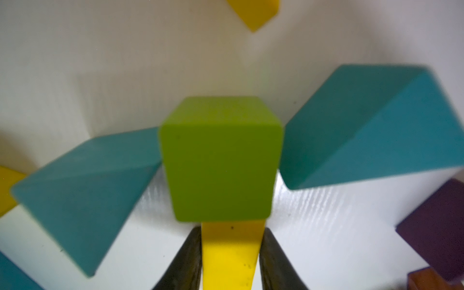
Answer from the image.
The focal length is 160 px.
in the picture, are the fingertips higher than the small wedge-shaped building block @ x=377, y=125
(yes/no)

no

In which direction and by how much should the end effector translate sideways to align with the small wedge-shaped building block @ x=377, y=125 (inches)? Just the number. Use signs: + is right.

+1.4

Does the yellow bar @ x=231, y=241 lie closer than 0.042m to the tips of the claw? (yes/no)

yes

